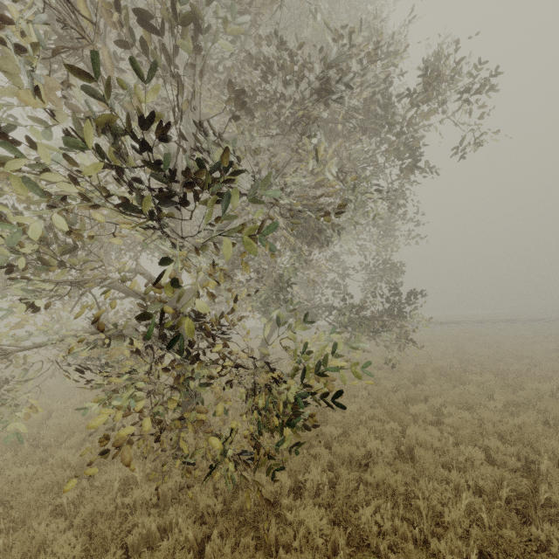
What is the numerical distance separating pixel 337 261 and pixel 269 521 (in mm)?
10888

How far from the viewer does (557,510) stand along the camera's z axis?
4.52 meters

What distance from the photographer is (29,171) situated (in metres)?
2.51

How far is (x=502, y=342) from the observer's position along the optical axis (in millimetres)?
19297

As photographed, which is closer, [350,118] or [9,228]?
[9,228]

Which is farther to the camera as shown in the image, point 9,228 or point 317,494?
point 317,494

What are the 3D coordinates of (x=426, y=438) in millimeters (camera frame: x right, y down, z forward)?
(3447, 3734, 6547)

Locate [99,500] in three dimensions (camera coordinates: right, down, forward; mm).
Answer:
(-3020, 3707, 4680)

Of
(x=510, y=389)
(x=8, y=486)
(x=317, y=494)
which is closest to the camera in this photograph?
(x=317, y=494)

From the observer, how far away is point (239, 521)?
193 inches

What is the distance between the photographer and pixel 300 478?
545 centimetres

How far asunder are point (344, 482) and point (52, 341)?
5.65m

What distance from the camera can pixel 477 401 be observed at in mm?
9125

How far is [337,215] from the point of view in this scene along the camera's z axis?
3203 millimetres

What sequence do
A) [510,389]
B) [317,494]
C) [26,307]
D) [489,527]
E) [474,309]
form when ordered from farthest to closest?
[474,309] → [510,389] → [317,494] → [489,527] → [26,307]

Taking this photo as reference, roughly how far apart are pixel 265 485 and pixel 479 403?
7822 mm

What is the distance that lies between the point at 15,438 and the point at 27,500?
360cm

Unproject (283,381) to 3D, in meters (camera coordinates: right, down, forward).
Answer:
(0.05, 1.17, 3.22)

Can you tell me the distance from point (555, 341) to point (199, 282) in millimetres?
23405

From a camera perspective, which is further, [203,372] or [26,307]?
[203,372]

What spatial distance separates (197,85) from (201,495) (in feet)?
29.4

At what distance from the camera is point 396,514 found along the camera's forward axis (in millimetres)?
4723

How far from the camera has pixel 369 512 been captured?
4.40 meters
